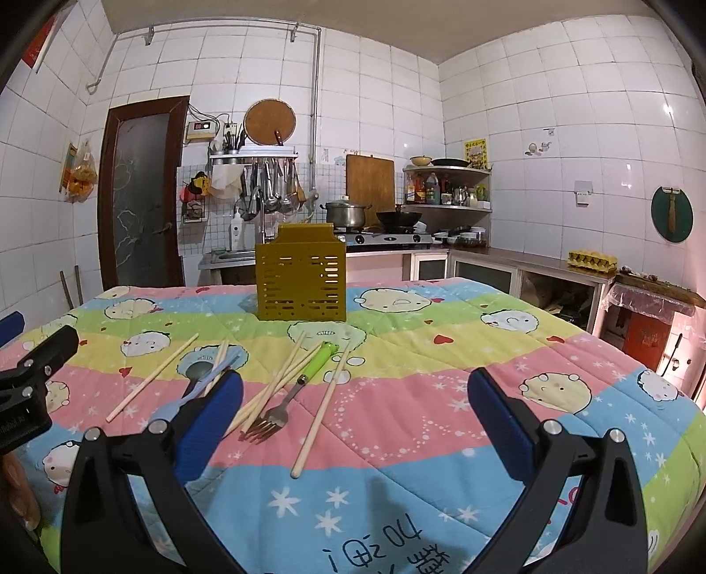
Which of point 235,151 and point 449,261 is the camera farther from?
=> point 449,261
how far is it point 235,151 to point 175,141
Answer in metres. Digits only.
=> 0.46
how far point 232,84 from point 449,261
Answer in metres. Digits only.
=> 2.00
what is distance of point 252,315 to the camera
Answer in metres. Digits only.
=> 0.46
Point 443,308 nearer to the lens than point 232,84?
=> Yes.
